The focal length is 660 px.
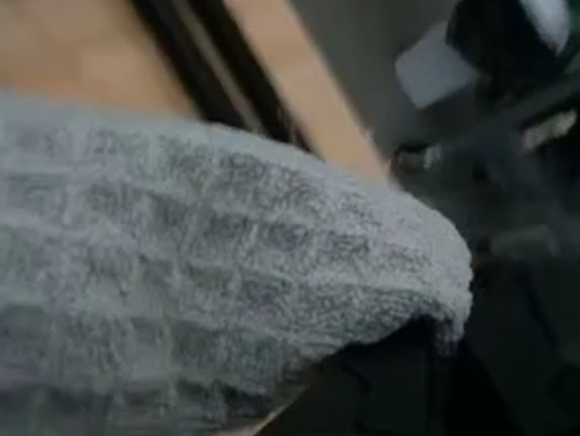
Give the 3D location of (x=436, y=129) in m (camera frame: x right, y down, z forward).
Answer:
(0.576, -0.347, 2.526)

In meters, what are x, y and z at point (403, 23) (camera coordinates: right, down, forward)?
(0.473, -0.803, 2.669)

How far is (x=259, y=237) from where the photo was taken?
0.291ft

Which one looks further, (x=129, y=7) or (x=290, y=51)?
(x=290, y=51)

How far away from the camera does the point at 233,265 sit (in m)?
0.09

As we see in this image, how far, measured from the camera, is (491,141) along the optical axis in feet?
7.24

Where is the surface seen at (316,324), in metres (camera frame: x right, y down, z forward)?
(0.004, 0.014, 0.085)

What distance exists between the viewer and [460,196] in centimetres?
247.0

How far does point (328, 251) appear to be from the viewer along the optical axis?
0.09 metres

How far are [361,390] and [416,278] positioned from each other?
0.076 feet

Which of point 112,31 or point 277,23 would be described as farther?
point 277,23

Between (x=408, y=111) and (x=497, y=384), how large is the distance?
7.965 feet

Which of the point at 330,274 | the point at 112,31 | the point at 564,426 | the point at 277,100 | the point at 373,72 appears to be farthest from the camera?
the point at 373,72

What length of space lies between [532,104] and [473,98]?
30.80 inches

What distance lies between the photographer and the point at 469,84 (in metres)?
2.38

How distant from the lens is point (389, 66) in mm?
2451

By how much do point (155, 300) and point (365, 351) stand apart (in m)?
0.03

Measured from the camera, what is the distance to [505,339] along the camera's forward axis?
3.11 inches

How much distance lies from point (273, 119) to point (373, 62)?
195.5 centimetres

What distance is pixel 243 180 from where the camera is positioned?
0.298ft

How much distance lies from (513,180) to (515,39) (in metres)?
0.52

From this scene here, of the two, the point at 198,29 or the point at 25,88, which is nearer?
the point at 25,88

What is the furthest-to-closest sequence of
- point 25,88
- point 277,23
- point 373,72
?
point 373,72, point 277,23, point 25,88
